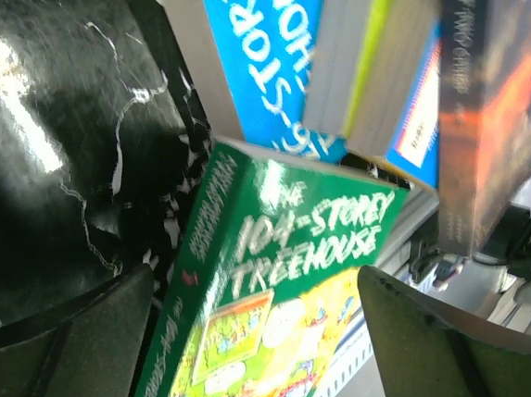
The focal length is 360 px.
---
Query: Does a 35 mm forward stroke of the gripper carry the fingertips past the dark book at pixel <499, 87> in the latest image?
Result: No.
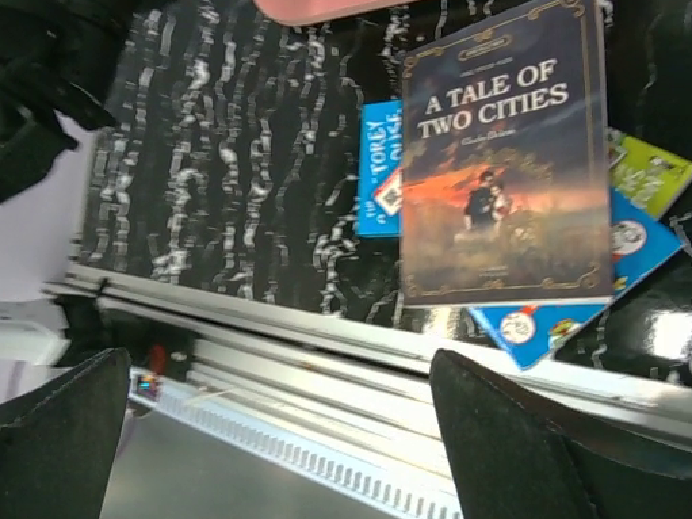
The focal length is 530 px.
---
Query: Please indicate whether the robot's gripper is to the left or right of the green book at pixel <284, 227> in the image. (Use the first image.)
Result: Left.
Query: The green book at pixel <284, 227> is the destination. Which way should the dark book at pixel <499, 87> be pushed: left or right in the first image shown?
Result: Left.
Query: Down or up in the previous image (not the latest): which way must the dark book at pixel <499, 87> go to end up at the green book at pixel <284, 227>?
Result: Down.
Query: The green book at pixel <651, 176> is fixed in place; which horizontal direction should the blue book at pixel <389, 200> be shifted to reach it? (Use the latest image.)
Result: Right.
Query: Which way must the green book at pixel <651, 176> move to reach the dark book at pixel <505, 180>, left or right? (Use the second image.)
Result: Left.
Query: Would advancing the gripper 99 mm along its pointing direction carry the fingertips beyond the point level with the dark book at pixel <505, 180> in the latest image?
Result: No.
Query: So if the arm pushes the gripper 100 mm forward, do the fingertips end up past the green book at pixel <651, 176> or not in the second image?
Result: No.
